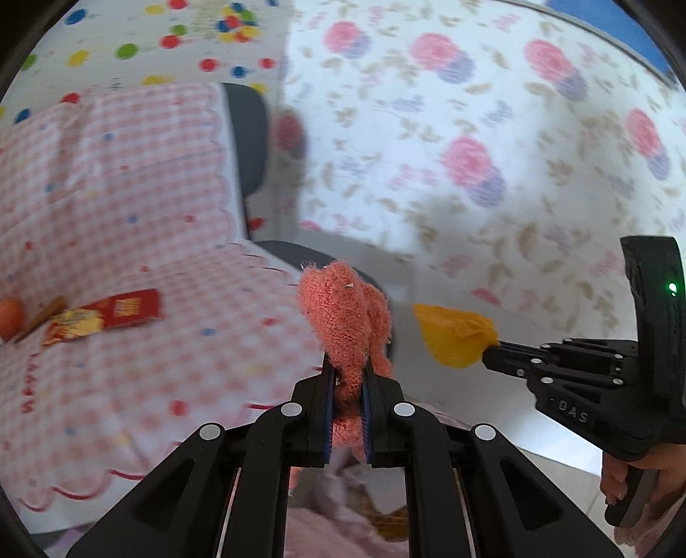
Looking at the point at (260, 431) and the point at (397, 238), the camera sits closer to the point at (260, 431).
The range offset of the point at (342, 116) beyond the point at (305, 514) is 14.3 inches.
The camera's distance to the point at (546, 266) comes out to 16.9 inches.
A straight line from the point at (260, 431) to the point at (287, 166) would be 30.2 inches long.
